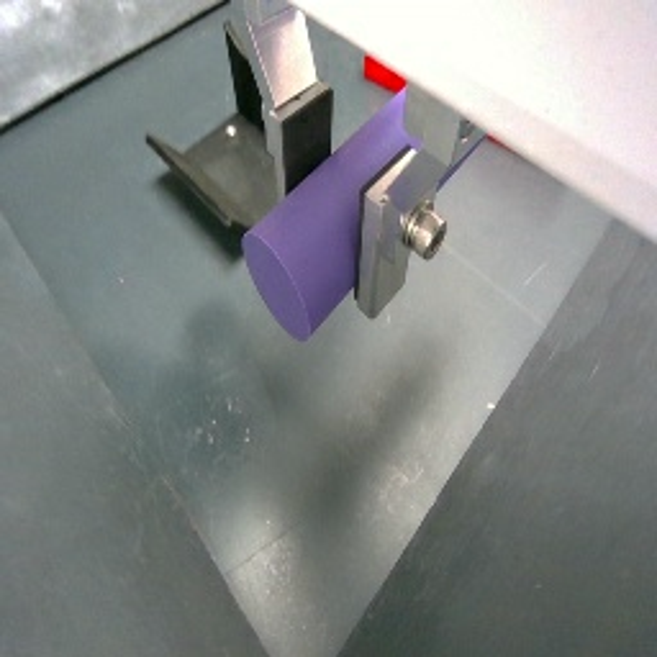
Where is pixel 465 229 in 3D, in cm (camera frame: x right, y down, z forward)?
(12.4, -6.4, 34.2)

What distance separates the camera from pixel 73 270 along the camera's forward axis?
336 mm

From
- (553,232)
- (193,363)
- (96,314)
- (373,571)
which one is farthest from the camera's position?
(553,232)

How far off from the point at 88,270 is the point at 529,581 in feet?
1.149

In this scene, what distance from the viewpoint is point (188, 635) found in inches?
7.42

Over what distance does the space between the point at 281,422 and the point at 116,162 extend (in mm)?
276

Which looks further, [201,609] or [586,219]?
[586,219]

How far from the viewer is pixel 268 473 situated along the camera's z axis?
0.835 feet

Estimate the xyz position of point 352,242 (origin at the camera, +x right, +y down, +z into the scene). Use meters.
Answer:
(0.010, -0.020, 0.127)

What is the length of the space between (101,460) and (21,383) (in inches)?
2.48

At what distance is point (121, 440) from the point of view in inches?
9.78

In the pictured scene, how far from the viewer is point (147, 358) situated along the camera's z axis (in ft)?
0.968

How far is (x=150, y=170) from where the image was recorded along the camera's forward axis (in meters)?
0.388

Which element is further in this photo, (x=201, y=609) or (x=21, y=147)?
(x=21, y=147)

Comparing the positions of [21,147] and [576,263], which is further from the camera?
[21,147]

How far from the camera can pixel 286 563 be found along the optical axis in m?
0.231

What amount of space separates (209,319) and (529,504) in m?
0.231

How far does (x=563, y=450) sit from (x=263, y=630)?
17.4 cm

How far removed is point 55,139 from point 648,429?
1.714 feet

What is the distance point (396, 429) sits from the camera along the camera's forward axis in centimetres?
26.5

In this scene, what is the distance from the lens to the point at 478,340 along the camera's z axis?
293 millimetres

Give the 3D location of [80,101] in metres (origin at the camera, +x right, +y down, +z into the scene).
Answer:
(-0.270, -0.191, 0.445)

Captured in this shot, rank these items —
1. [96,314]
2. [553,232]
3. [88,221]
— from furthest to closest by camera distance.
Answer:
1. [88,221]
2. [553,232]
3. [96,314]
